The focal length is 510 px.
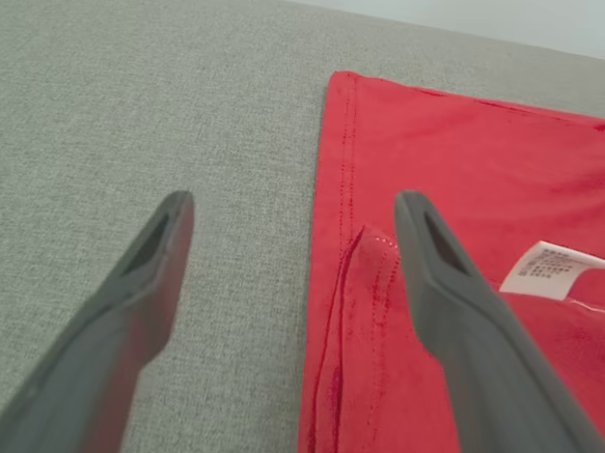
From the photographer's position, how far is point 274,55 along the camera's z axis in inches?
12.28

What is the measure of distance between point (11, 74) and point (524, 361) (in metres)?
0.30

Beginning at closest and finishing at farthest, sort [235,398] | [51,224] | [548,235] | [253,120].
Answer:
[235,398]
[51,224]
[548,235]
[253,120]

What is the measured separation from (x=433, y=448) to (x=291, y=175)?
0.405ft

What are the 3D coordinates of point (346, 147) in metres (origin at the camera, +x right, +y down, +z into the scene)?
(0.021, -0.039, 0.249)

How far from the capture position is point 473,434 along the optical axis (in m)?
0.07

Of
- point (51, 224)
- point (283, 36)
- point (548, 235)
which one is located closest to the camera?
point (51, 224)

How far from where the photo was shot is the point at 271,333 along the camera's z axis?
188 mm

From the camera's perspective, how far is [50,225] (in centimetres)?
20.3

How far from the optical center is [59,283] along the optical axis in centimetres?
18.8

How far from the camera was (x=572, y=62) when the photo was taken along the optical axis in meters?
0.38

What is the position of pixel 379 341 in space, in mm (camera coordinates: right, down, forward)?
(26, 40, 184)

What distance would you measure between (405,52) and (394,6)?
0.810 feet

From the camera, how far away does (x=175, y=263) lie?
0.09 metres

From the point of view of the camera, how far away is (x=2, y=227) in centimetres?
20.0

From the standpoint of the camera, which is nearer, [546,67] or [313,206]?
[313,206]

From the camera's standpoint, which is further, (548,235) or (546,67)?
(546,67)

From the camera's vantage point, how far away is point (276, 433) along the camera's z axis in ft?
0.55

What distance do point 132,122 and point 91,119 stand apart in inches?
0.81

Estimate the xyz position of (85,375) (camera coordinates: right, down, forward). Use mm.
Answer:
(-28, 19, 68)

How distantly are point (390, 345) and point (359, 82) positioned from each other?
0.521ft

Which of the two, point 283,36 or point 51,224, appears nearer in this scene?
point 51,224

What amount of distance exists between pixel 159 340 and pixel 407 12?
1.825 feet
